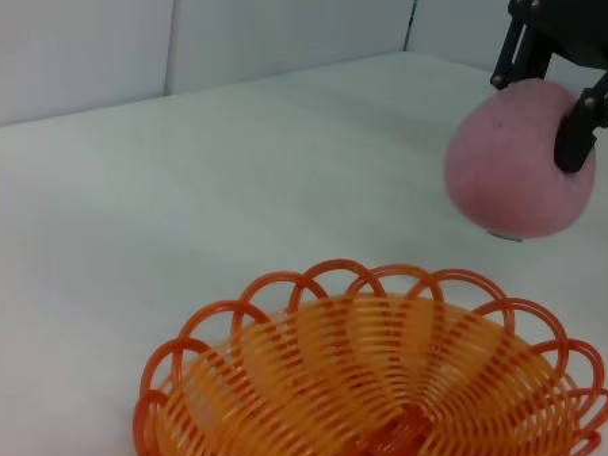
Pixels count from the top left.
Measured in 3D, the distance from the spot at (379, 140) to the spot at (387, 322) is 30.4 cm.
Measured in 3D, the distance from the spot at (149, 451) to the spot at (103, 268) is 16.6 cm.
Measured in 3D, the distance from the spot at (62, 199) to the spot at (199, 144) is 13.0 cm.
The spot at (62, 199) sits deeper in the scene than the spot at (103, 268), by 5.7 cm.
